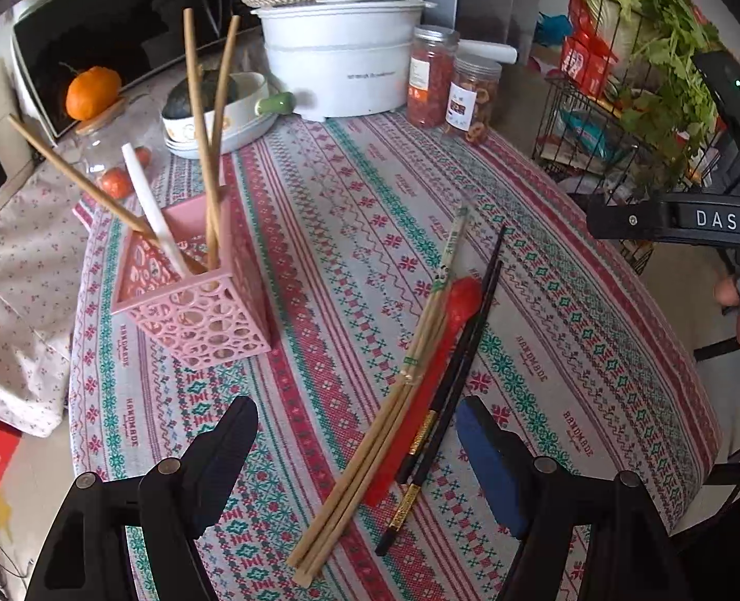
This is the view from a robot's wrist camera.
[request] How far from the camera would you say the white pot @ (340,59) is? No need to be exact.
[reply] ~315mm
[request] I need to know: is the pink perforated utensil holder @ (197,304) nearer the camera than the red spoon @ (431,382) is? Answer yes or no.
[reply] yes
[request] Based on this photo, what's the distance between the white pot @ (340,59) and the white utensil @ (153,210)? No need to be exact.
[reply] ~302mm
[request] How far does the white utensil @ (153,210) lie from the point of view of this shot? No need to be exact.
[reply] ~166mm
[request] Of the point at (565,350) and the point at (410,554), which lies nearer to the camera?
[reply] the point at (410,554)
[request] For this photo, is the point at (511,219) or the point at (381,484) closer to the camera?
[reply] the point at (381,484)
